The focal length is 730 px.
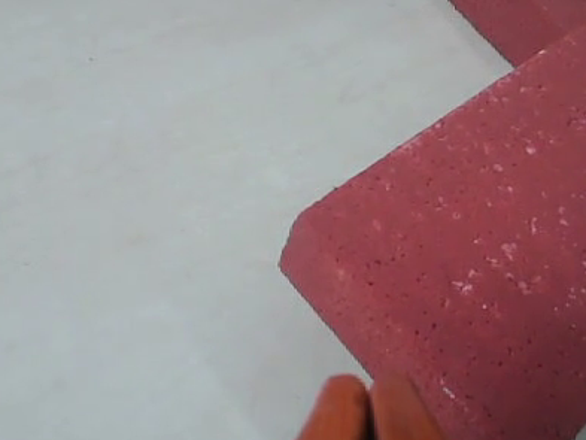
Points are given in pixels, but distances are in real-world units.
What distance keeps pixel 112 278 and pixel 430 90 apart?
214 mm

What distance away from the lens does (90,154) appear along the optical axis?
37.4cm

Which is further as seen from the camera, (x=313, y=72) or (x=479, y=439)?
(x=313, y=72)

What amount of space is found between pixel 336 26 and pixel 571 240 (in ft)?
0.75

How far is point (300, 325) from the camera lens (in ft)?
1.13

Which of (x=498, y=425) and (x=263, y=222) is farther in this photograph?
(x=263, y=222)

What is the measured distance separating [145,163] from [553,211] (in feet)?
0.66

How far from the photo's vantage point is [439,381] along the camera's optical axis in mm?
240

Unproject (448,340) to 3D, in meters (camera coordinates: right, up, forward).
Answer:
(0.053, -0.041, 0.246)

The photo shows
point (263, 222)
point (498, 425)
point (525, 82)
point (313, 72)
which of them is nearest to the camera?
point (498, 425)

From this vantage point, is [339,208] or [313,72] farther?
[313,72]

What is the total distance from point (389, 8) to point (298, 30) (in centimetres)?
6.5

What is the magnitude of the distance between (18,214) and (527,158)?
22.9 cm

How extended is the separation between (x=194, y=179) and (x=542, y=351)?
197 mm

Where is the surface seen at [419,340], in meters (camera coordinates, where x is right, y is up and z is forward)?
(0.043, -0.041, 0.245)

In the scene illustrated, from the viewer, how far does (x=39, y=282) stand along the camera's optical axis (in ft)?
1.11

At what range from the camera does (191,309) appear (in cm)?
34.2

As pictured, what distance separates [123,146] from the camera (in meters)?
0.38

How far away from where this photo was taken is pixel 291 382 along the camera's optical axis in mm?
331

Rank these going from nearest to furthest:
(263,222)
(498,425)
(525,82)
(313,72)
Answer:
(498,425) < (525,82) < (263,222) < (313,72)

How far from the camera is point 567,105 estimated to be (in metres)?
0.31

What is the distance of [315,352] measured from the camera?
34.0 centimetres

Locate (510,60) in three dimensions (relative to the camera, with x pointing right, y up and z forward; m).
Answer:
(0.138, 0.101, 0.460)
